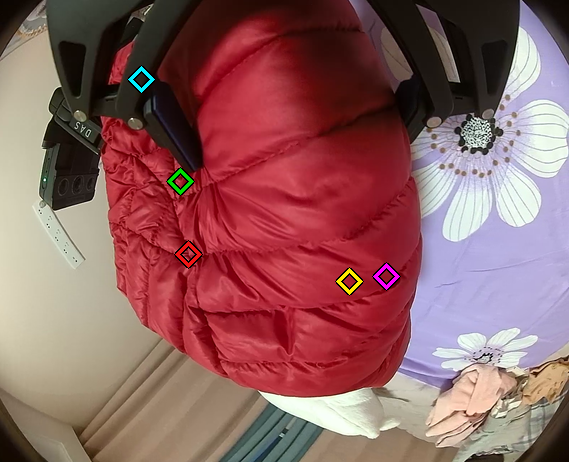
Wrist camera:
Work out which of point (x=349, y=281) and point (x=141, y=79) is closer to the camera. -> point (x=141, y=79)
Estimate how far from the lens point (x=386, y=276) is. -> 7.6 cm
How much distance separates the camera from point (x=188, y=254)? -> 10.5 cm
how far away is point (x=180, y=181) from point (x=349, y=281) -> 9.5 cm
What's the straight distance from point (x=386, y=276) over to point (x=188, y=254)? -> 9.2 cm
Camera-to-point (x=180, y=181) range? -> 10.6 cm
